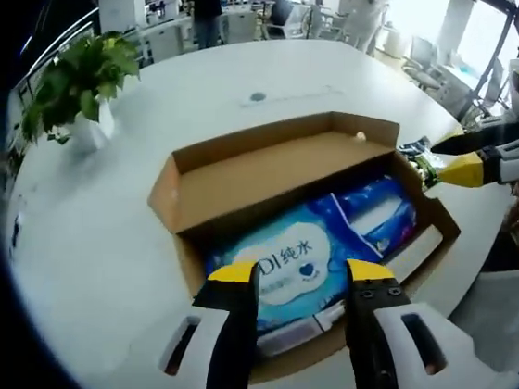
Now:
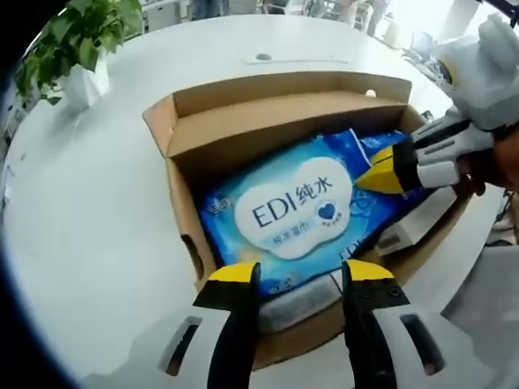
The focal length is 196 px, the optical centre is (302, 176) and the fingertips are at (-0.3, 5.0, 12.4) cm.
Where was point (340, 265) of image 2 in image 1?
[321, 308]
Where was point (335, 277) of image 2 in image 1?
[317, 317]
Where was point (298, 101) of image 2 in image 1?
[291, 153]
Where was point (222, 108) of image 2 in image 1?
[221, 163]
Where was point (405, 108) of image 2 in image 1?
[392, 155]
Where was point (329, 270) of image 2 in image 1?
[309, 315]
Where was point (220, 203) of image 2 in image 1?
[218, 260]
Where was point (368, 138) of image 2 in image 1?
[353, 193]
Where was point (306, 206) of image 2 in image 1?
[288, 265]
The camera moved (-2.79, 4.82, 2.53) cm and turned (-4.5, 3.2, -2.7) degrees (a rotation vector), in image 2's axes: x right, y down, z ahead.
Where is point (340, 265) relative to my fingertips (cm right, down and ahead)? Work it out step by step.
In image 1: (321, 308)
Lens distortion: large, but it has little effect on this depth
Corrected for the turn = (321, 308) rotated by (4.5, -3.2, 2.7) degrees = (304, 287)
Parallax in x = 304 - 340 = -36 px
Pixels from centre = 304 - 302 = 2 px
Depth = (focal length × move right - pixels from centre × move ahead) / parallax = (196 × (-2.79) - 2 × 2.53) / (-36) = (-546.84 - 5.06) / (-36) = -551.9 / (-36) = 15.3 cm
Right of the camera ≈ 3.3 cm
Down from the camera ≈ 7.6 cm
From the fingertips = (right, down, depth) - fingertips = (3.3, 7.6, 15.3) - (-0.3, 5.0, 12.4) = (3.6, 2.6, 2.9) cm
Would the fingertips close on that exact spot? no
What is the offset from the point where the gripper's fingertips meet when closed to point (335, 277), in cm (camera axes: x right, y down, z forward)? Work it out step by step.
In image 1: (317, 317)
Lens distortion: large, but it has little effect on this depth
Corrected for the turn = (317, 317) rotated by (4.5, -3.2, 2.7) degrees = (300, 295)
Parallax in x = 300 - 335 = -35 px
Pixels from centre = 300 - 302 = -2 px
Depth = (focal length × move right - pixels from centre × move ahead) / parallax = (196 × (-2.79) - (-2) × 2.53) / (-35) = (-546.84 - (-5.06)) / (-35) = -541.78 / (-35) = 15.5 cm
Right of the camera ≈ 3.0 cm
Down from the camera ≈ 9.0 cm
From the fingertips = (right, down, depth) - fingertips = (3.0, 9.0, 15.5) - (-0.3, 5.0, 12.4) = (3.3, 4.0, 3.1) cm
Would the fingertips close on that exact spot? no
